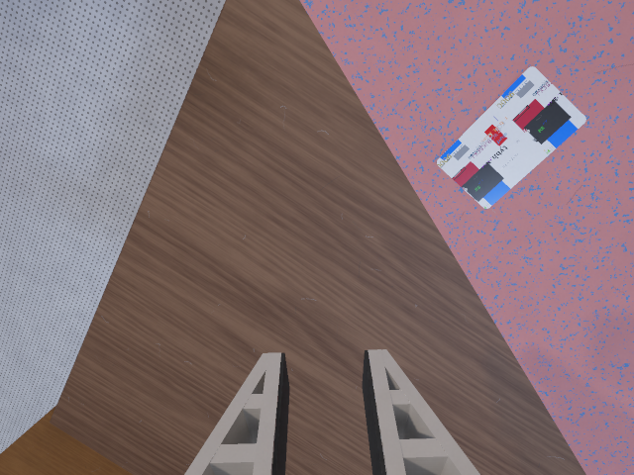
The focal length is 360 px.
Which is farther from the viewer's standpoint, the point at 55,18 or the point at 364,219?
the point at 55,18

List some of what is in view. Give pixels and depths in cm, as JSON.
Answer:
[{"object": "card", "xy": [511, 138], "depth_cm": 25.5}]

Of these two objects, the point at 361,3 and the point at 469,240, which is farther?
the point at 469,240

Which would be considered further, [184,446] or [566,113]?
[184,446]

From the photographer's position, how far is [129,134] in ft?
4.048

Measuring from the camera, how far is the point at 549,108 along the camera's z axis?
245 millimetres

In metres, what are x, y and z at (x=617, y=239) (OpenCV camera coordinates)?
(0.220, 0.002, 0.264)

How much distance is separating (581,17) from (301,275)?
0.875 feet

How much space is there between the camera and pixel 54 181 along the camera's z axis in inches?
52.96

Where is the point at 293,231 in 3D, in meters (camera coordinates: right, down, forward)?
(-0.020, -0.005, 0.308)

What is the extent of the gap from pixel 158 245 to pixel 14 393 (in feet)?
6.855

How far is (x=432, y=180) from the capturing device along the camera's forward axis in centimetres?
27.4

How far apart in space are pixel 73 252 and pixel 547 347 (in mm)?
1620

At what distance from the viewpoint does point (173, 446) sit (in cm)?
41.7

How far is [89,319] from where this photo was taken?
5.006 ft

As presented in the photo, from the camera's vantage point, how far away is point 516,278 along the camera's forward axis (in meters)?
0.286

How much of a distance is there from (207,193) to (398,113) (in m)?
0.170

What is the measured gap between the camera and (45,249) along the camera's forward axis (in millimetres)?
1453
